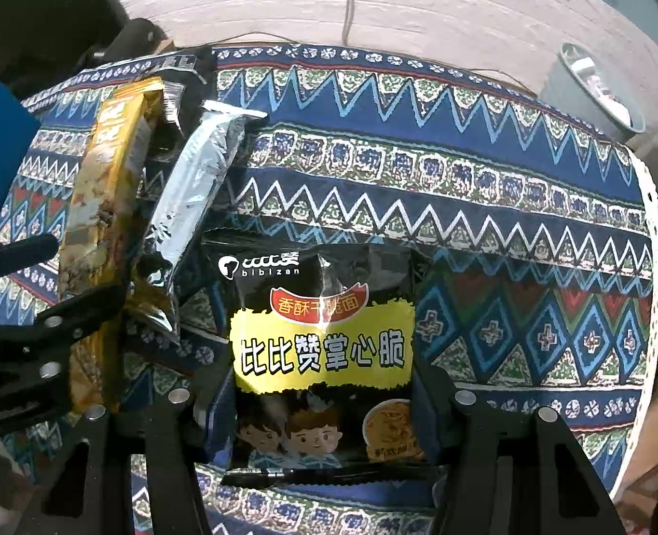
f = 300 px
Locate a yellow pack and estimate the distance from the camera (centimeters).
[97, 224], 12.0 cm
Tell me the distance from the viewpoint to the spot at [435, 459]. [centimeters]
Approx. 6.3 cm.
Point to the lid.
No lid in this image.
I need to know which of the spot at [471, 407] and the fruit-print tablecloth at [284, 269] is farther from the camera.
No fruit-print tablecloth in this image.
